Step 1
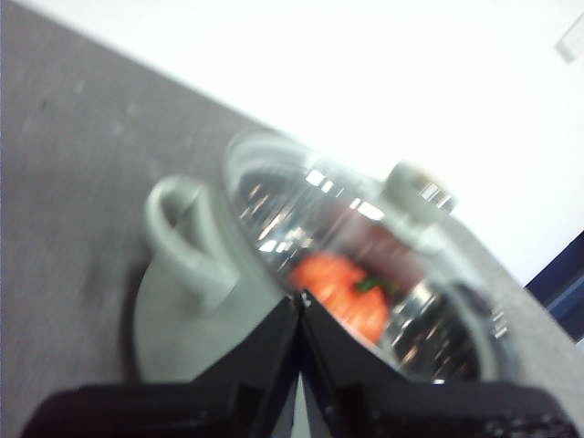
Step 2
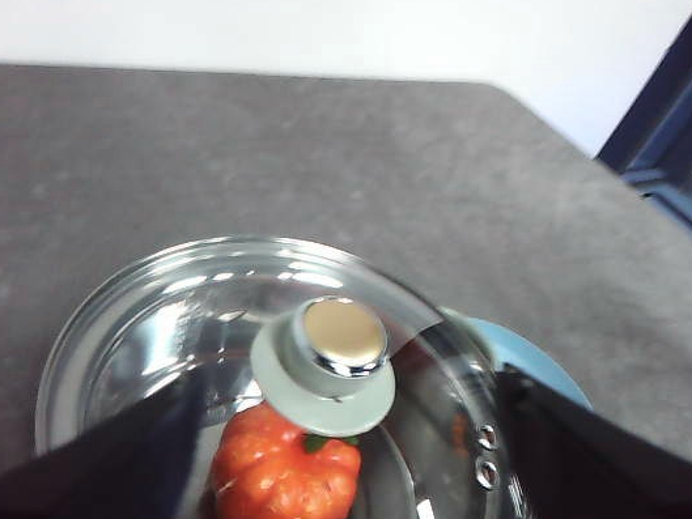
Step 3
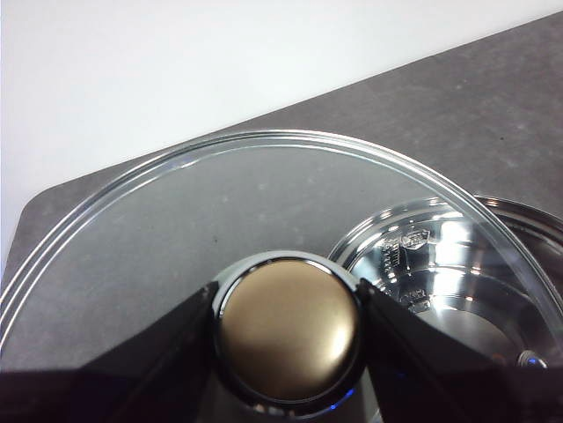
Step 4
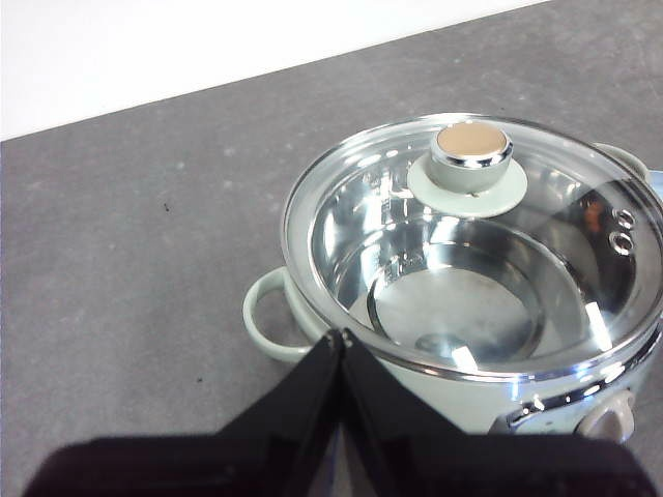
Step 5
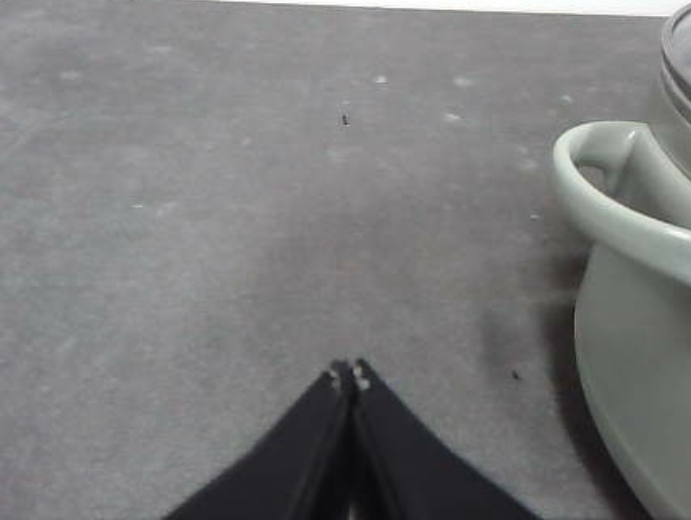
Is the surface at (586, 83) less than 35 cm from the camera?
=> Nope
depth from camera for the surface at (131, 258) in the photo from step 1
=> The scene depth at the surface at (131, 258) in the photo from step 1 is 34.7 cm.
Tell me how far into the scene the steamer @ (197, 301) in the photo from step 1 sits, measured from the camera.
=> Looking through the camera, the steamer @ (197, 301) in the photo from step 1 is about 22.0 cm away.
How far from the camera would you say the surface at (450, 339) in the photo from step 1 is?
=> In camera coordinates, the surface at (450, 339) in the photo from step 1 has a depth of 33.1 cm.
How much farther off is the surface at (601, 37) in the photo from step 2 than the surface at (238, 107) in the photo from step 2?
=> The distance from the camera to the surface at (601, 37) in the photo from step 2 minus the distance to the surface at (238, 107) in the photo from step 2 comes out to 48.4 cm.
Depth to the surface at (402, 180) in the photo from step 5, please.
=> The photo places the surface at (402, 180) in the photo from step 5 at a depth of 44.3 cm.
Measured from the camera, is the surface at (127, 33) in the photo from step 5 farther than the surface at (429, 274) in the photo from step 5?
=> Yep
